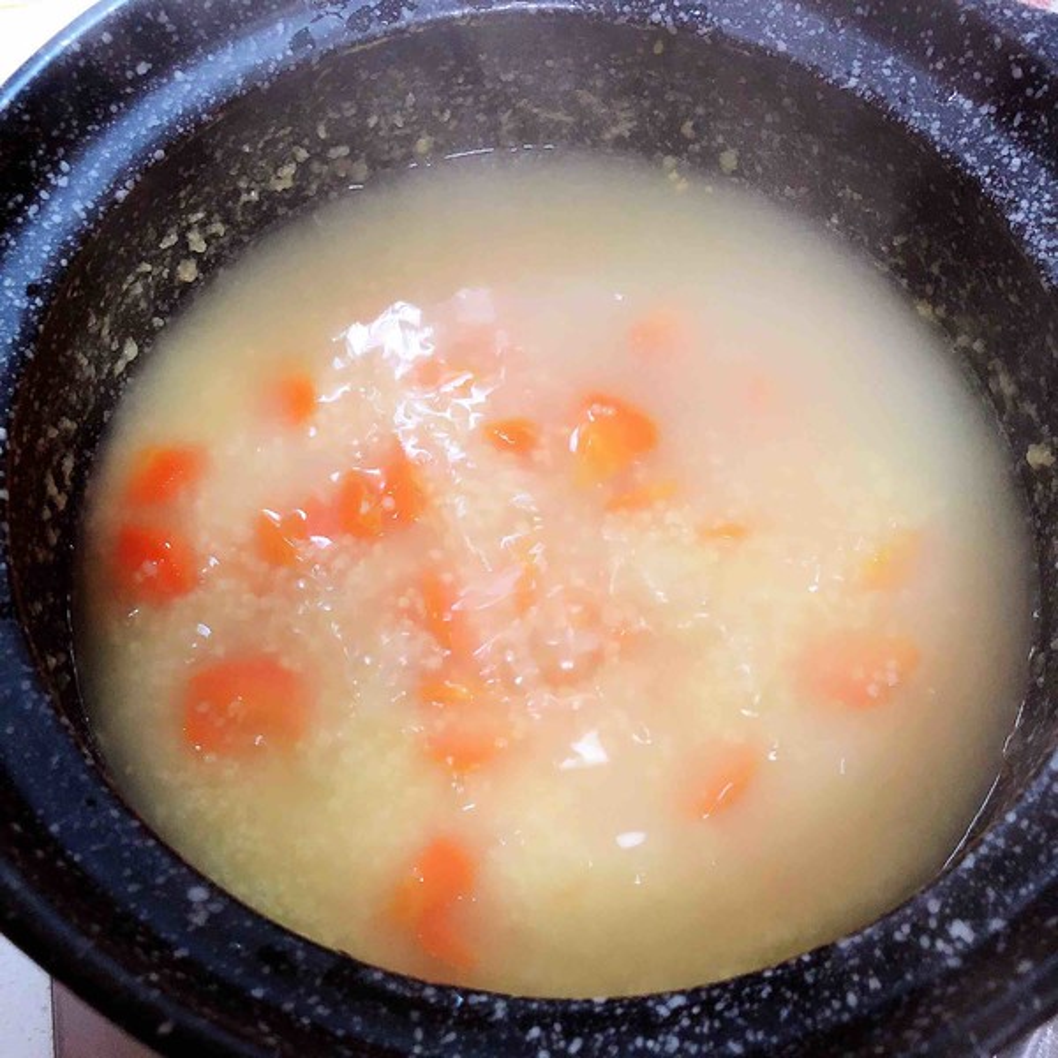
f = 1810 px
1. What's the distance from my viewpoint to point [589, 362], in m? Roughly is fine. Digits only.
0.39
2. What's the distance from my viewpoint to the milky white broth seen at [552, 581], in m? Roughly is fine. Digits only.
0.36
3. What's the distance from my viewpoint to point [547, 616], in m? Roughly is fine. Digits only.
0.35
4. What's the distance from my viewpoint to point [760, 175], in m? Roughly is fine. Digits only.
0.40
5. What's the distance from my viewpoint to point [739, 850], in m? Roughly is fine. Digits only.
0.33
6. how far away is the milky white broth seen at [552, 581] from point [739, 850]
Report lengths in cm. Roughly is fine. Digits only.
6
